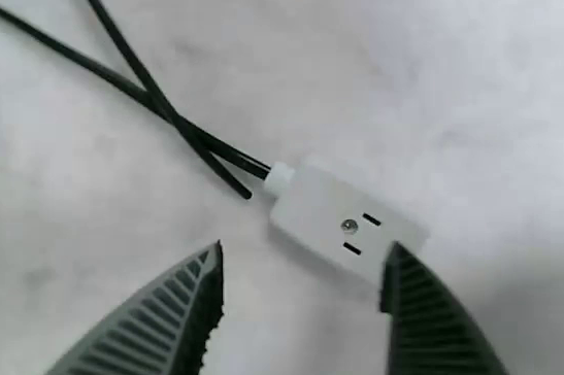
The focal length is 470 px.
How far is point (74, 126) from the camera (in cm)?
15.6
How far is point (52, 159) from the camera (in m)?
0.160
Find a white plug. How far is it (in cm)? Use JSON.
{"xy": [328, 209], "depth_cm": 16.5}
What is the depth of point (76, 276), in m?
0.176
